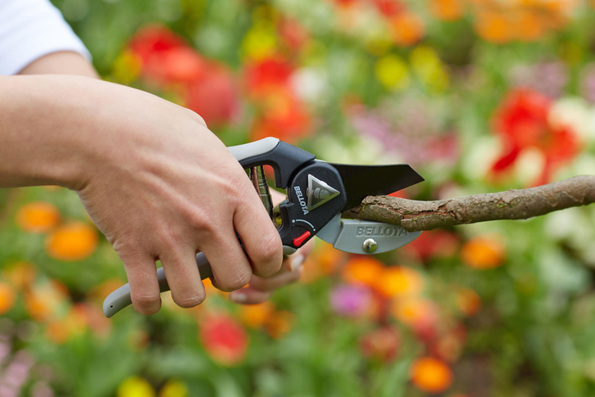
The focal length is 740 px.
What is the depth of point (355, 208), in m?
0.458
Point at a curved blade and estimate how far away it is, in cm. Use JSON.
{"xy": [364, 235], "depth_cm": 46.0}
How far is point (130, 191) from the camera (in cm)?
38.7
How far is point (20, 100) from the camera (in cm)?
37.0
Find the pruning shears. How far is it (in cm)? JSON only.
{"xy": [309, 204], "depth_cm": 44.3}
